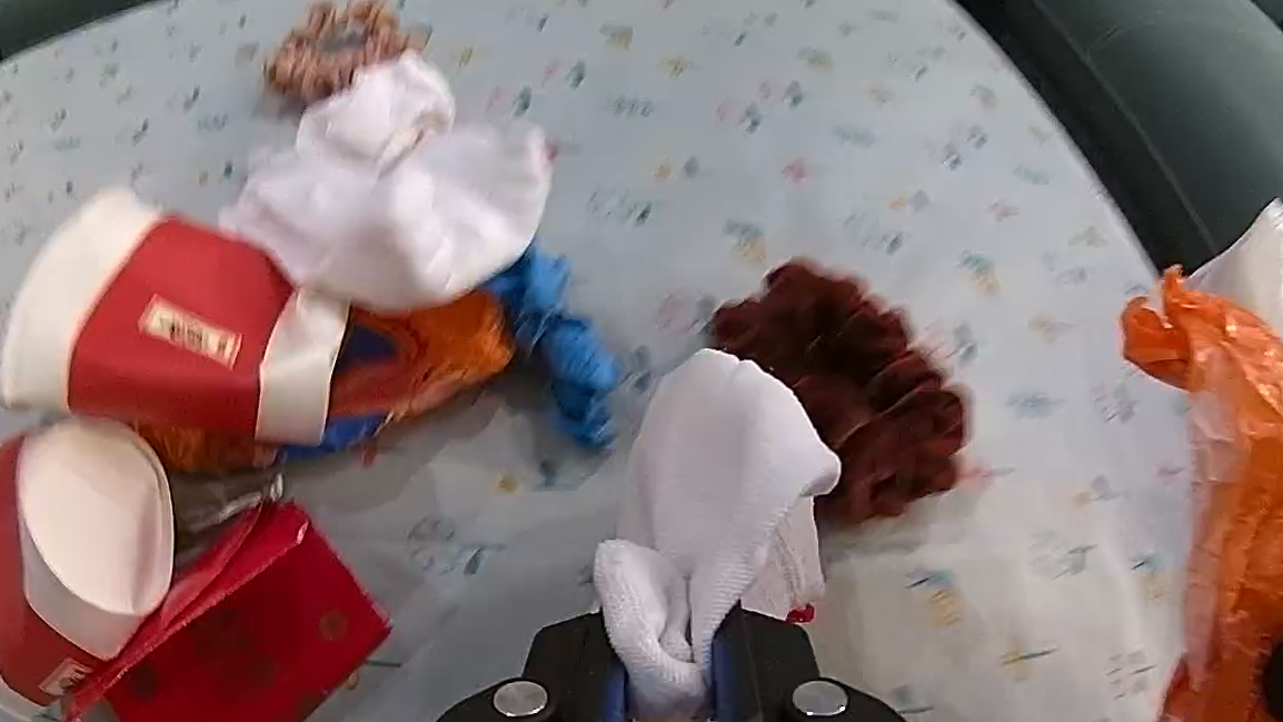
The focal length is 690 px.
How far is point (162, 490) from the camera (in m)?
0.140
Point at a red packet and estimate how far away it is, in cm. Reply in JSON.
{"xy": [245, 668], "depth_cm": 14.6}
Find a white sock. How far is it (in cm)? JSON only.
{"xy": [724, 490], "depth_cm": 10.6}
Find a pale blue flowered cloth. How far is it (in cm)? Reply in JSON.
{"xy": [778, 110], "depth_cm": 28.3}
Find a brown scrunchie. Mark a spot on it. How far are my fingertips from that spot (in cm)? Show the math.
Where the fingertips would meet: at (668, 568), depth ≈ 13.1 cm
Brown scrunchie: at (856, 378), depth ≈ 19.7 cm
Forward = object depth − fingertip depth = 19.7 − 13.1 = 6.6 cm
Right of the fingertips ≈ 5.5 cm
Down from the fingertips ≈ -3.8 cm
Total distance = √(forward² + right² + down²) = √(6.6² + 5.5² + (-3.8)²) = 9.4 cm
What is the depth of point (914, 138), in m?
0.288
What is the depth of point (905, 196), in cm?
26.7
